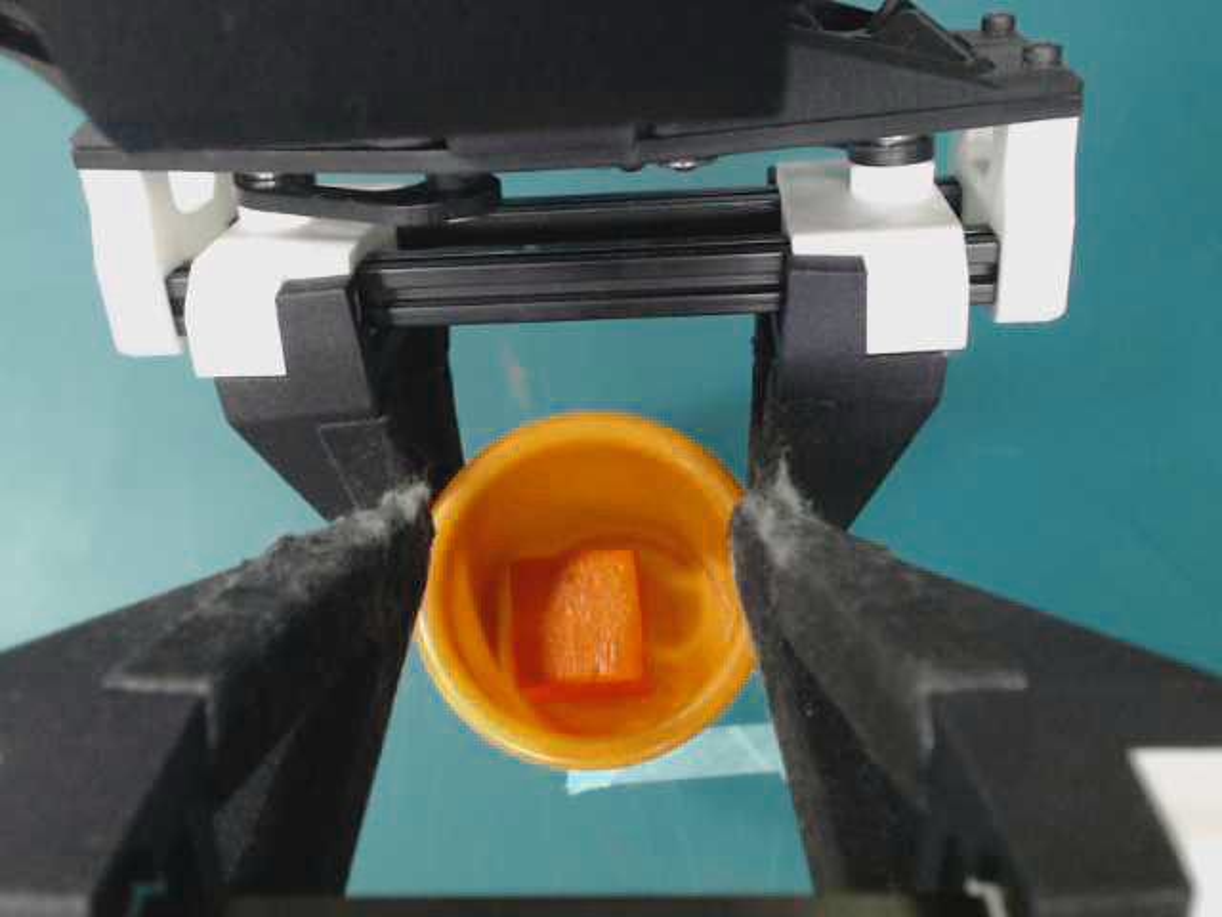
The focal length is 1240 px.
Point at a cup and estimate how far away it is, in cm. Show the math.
Pixel: (480, 575)
Edges: (564, 415), (597, 768)
Apparent size = √((597 − 564)² + (768 − 415)²) = 355 px
Actual size ≈ 4.6 cm
Distance from the camera = focal length × actual size / apparent size = 1240 × 4.6 / 355 = 16.1 cm
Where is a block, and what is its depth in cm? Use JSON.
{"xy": [589, 616], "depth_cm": 16.9}
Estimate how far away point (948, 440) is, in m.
0.291
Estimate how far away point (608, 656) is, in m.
0.165
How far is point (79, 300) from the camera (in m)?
0.325
